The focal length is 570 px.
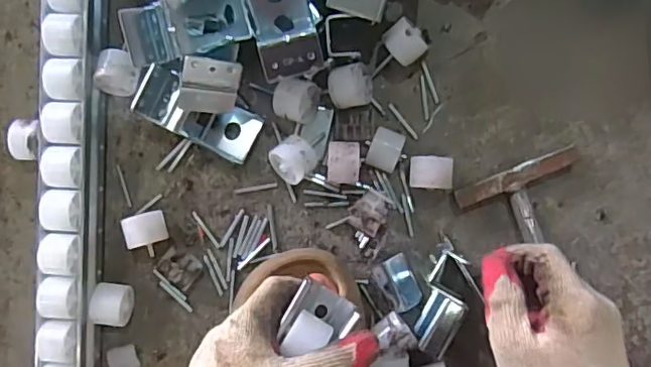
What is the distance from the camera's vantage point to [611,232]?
482 millimetres

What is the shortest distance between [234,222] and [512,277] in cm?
23.4

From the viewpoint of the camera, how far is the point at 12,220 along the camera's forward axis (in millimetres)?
506

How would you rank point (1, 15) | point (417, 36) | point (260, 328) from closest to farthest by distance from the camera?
point (260, 328), point (417, 36), point (1, 15)

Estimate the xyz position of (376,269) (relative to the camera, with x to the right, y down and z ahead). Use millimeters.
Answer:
(43, 73, 486)

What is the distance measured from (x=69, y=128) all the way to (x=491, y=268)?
0.348m

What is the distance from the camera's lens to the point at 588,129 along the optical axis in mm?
481

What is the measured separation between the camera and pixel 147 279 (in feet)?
1.640

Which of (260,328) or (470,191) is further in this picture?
(470,191)

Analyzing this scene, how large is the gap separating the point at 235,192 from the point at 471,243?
0.683 ft

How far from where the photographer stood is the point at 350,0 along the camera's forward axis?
0.443 m

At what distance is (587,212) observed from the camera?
1.584 feet

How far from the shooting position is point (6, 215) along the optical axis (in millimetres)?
506

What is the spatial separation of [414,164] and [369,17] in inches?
4.82

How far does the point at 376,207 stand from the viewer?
46.8cm

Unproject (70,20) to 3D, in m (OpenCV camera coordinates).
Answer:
(-0.205, -0.131, 0.458)

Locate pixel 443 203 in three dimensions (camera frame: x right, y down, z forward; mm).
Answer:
(101, 17, 487)

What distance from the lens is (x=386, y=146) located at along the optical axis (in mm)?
472

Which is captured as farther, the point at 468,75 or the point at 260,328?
the point at 468,75

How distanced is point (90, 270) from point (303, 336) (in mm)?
216

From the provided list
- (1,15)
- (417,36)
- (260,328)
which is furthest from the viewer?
(1,15)

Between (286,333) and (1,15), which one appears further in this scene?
(1,15)

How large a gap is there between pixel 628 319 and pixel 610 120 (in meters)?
0.168
